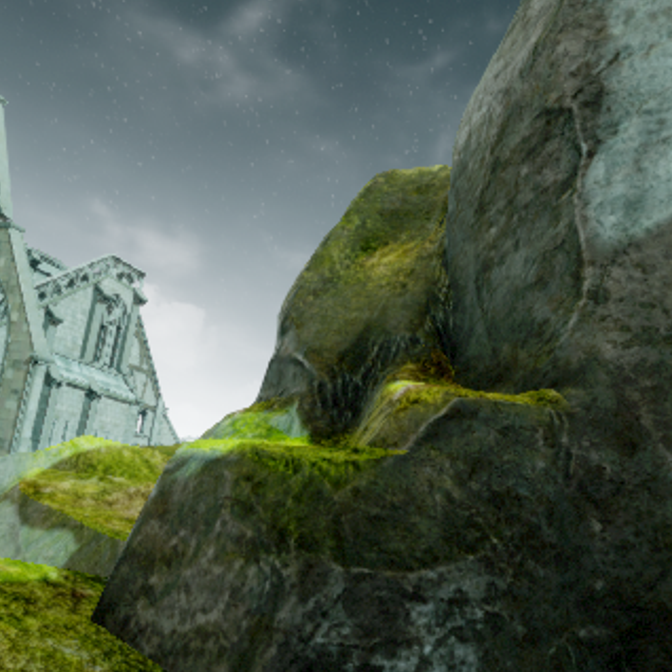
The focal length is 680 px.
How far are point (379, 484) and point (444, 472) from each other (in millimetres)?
216

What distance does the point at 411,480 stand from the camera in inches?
82.4

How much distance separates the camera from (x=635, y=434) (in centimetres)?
219

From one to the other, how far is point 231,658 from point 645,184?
203 cm

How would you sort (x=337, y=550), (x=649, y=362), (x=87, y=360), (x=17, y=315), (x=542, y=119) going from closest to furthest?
1. (x=337, y=550)
2. (x=649, y=362)
3. (x=542, y=119)
4. (x=17, y=315)
5. (x=87, y=360)

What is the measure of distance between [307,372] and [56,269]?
3755cm

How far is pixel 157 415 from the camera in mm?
47652

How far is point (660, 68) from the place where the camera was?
2.65m

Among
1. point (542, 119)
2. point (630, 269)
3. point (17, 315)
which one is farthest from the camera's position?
point (17, 315)

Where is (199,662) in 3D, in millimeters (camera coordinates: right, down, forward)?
(-393, 939, 1849)

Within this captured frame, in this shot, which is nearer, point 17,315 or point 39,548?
point 39,548

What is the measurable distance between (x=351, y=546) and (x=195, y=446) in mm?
773

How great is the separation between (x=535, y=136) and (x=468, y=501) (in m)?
1.55

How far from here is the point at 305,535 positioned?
74.9 inches

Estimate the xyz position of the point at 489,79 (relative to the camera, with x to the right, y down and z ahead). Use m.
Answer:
(0.68, -1.18, 3.39)

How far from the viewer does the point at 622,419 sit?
222 cm

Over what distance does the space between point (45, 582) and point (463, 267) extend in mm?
2220

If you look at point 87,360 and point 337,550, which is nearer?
point 337,550

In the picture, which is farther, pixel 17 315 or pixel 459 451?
pixel 17 315

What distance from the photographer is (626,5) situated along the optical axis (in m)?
2.81

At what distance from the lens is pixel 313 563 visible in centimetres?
186

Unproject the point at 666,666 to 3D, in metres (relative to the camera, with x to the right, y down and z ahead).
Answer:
(0.91, 0.94, 2.05)

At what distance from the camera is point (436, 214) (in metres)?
3.96
